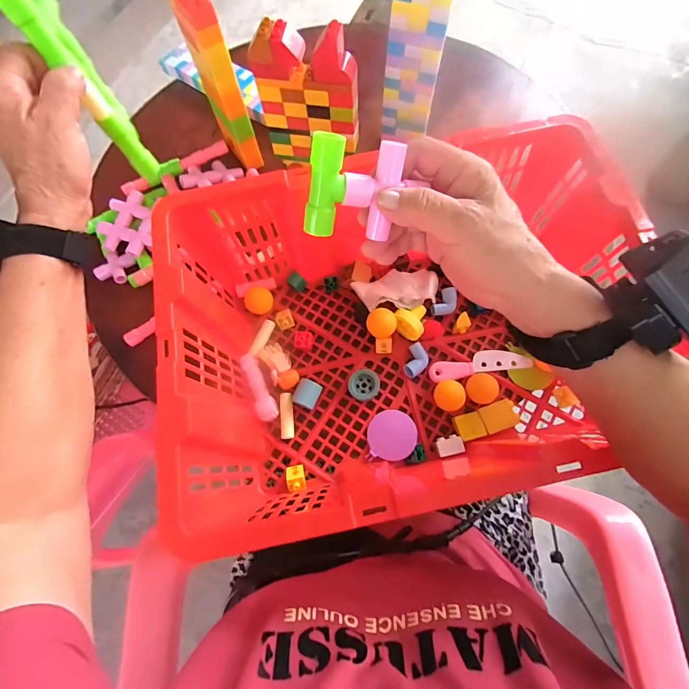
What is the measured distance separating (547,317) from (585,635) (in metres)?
0.576

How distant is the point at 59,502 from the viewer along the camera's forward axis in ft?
0.804

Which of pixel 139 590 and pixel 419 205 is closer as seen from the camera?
pixel 419 205

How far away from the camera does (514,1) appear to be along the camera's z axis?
4.553 feet

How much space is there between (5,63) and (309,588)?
1.451 feet

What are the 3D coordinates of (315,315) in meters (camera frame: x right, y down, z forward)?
(-0.039, -0.040, 0.501)

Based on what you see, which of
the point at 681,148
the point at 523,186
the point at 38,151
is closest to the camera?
the point at 38,151

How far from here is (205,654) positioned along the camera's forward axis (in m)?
0.237

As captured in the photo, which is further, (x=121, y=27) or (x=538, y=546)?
(x=121, y=27)

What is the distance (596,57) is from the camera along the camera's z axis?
133.0 cm

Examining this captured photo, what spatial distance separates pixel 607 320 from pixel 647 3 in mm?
1921

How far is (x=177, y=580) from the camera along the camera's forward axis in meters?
0.381

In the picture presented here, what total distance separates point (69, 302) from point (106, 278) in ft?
1.015

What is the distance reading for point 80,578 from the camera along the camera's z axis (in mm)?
239

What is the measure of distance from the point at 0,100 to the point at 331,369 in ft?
1.204

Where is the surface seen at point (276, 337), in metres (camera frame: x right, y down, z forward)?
(-0.092, -0.009, 0.496)

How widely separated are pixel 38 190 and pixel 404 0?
446 millimetres

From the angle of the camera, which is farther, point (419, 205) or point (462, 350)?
point (462, 350)

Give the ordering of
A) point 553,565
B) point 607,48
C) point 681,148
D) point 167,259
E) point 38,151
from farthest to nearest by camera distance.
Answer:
point 607,48, point 681,148, point 553,565, point 167,259, point 38,151

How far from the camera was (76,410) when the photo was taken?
26.2cm

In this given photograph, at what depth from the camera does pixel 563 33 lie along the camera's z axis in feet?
4.452

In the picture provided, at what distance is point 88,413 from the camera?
0.276 m

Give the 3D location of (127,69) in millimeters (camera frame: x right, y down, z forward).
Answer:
(-836, -1061, 1419)
